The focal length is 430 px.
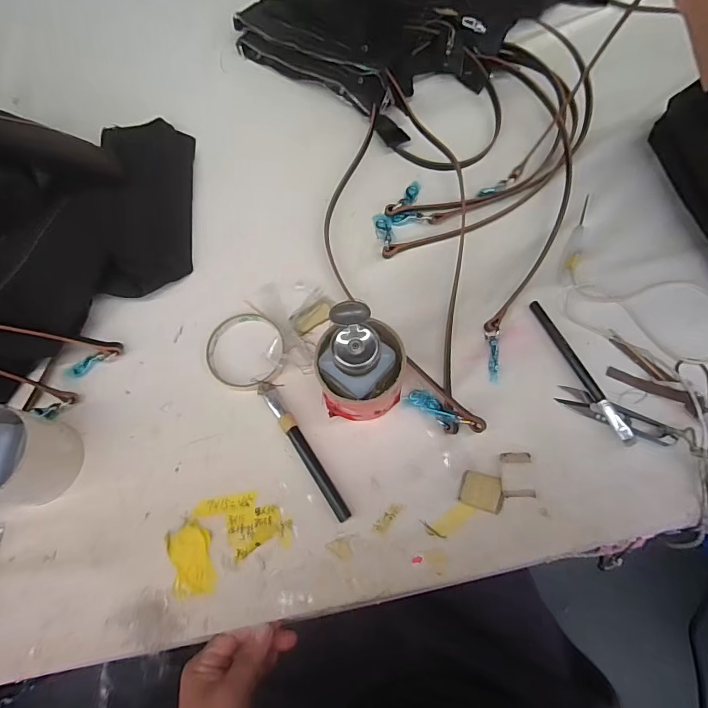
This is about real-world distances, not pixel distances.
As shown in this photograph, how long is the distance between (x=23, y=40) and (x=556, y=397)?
913mm

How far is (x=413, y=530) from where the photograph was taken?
38.7 centimetres

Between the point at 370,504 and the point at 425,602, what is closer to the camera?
the point at 370,504

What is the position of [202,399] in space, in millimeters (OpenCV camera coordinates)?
(-154, 46, 434)

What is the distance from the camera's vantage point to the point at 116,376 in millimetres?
457

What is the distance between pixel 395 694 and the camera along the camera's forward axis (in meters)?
0.460

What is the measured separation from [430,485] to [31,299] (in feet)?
1.465

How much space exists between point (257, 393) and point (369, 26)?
0.480 m

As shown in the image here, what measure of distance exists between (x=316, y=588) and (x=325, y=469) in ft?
0.327

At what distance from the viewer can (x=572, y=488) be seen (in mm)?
387

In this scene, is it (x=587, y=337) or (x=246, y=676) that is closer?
(x=246, y=676)

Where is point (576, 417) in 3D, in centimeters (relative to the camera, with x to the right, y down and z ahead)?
(20.8, 6.0, 39.9)

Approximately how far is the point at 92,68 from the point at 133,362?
0.492 m

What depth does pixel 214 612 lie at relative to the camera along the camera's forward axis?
371 mm

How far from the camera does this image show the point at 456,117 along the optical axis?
558 millimetres

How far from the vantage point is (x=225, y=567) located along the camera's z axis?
382 millimetres

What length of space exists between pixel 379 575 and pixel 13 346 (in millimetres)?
435

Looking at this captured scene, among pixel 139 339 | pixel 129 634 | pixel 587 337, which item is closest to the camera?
pixel 129 634

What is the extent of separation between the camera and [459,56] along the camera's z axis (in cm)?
54.3

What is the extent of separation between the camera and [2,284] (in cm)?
44.0

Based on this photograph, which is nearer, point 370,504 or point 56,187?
point 370,504

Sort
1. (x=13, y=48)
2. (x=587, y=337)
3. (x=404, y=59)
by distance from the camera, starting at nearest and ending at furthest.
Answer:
(x=587, y=337)
(x=404, y=59)
(x=13, y=48)

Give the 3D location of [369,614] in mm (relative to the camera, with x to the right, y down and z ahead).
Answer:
(18, 303, 502)
